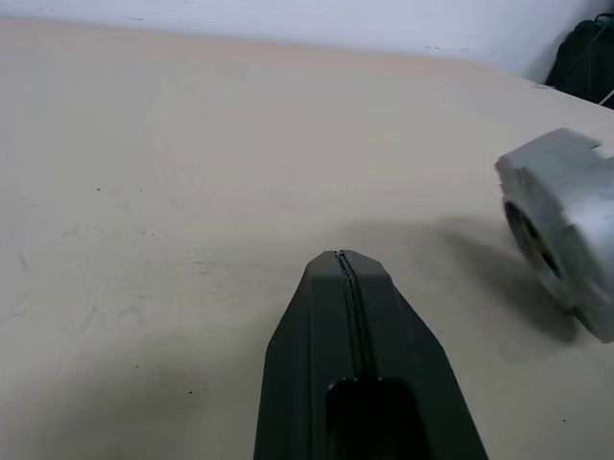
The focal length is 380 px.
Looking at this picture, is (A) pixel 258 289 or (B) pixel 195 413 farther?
(A) pixel 258 289

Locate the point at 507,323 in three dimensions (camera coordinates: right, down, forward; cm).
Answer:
(9.1, 4.2, 16.9)

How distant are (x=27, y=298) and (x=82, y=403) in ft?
0.180

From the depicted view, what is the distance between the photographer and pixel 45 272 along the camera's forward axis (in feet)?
0.507

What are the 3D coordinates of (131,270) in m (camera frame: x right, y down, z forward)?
(-0.075, 0.017, 0.162)

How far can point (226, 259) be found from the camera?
0.580 feet

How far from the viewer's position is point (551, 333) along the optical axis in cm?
16.9

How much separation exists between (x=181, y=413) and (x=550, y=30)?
113.4 cm

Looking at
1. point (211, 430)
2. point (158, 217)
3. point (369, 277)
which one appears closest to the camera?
point (369, 277)

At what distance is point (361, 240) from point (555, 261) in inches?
3.50

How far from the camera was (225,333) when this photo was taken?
0.143 meters

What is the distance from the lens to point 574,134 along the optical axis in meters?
0.143

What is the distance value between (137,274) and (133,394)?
0.057m

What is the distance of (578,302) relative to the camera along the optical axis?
0.488 ft

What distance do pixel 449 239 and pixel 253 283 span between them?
0.118 meters

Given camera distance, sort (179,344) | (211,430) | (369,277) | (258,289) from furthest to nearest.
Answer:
(258,289) → (179,344) → (211,430) → (369,277)

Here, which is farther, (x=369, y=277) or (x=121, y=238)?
(x=121, y=238)

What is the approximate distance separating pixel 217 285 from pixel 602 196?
147mm

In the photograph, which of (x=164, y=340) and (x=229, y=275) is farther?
(x=229, y=275)

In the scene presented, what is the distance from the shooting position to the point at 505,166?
155 mm

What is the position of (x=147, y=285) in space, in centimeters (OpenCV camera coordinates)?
(-6.6, 2.2, 15.7)

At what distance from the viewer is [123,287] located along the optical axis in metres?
0.154

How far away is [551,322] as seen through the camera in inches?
6.84
